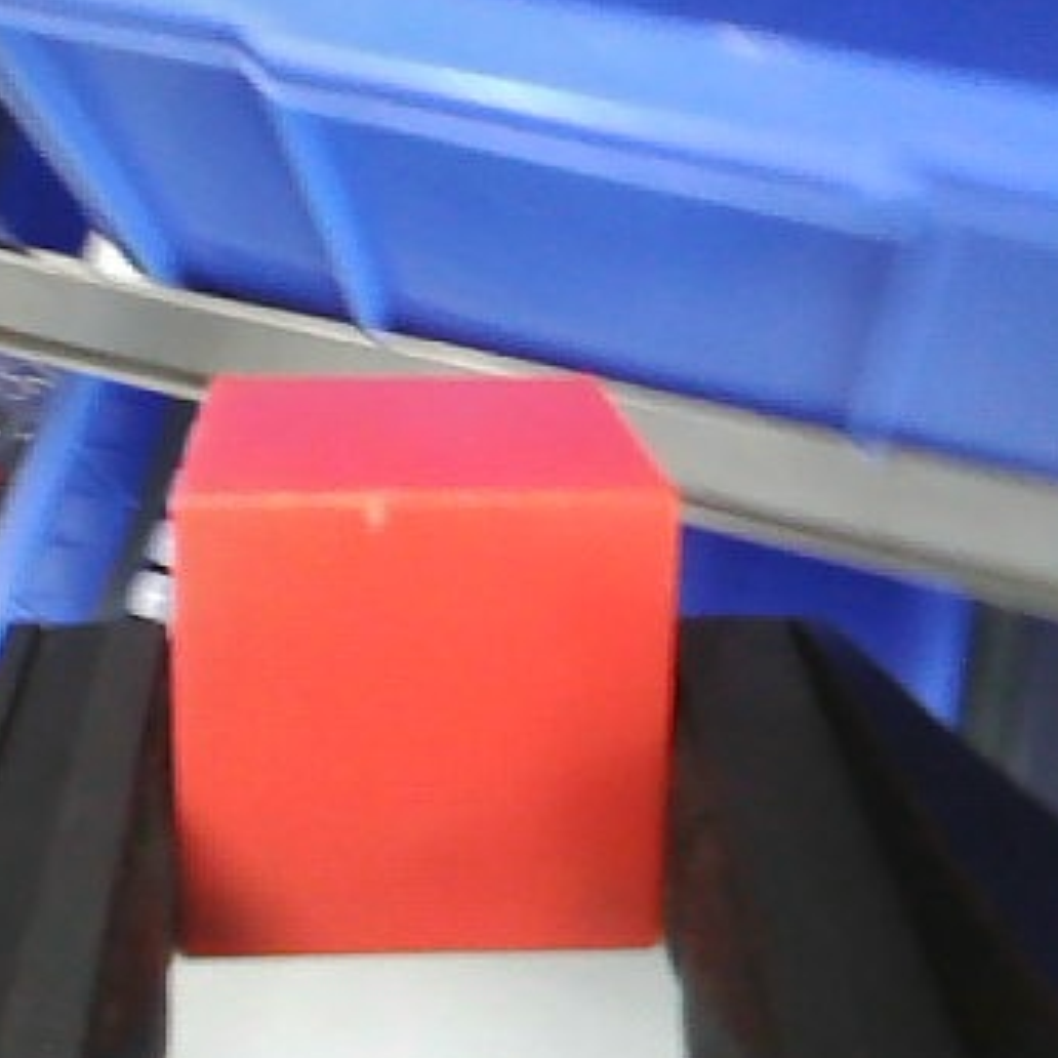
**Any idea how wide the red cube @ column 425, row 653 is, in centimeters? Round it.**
Looks like 3cm.

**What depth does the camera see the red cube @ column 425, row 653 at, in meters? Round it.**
I'd say 0.10m.

